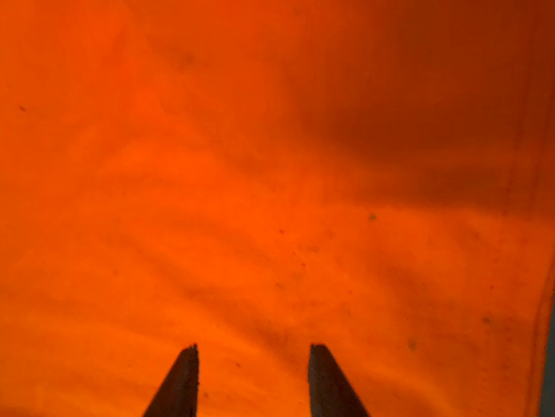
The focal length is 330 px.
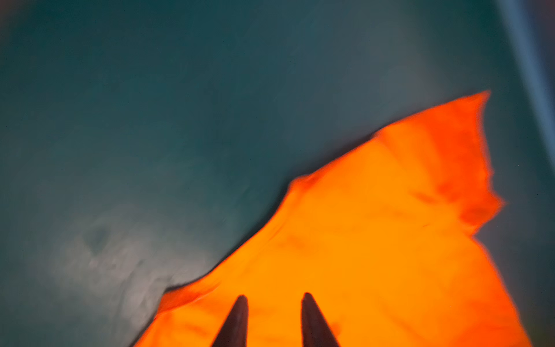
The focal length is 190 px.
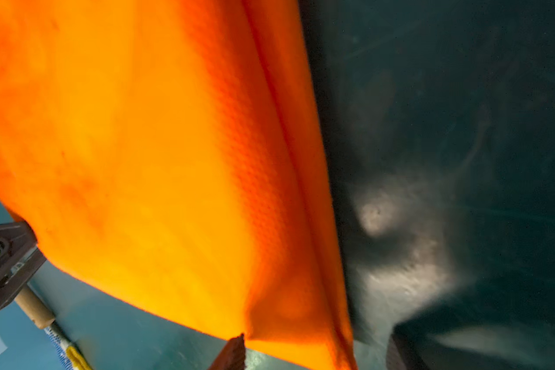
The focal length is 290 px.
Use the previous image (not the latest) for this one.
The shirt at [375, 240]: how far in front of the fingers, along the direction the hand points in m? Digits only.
0.103
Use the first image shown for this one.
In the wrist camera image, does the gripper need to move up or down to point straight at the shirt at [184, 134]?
up
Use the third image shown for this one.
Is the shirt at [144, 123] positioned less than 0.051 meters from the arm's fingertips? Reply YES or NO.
NO
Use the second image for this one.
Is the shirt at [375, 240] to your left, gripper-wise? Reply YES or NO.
NO
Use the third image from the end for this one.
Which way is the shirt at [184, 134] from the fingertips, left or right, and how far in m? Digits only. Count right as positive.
-0.025
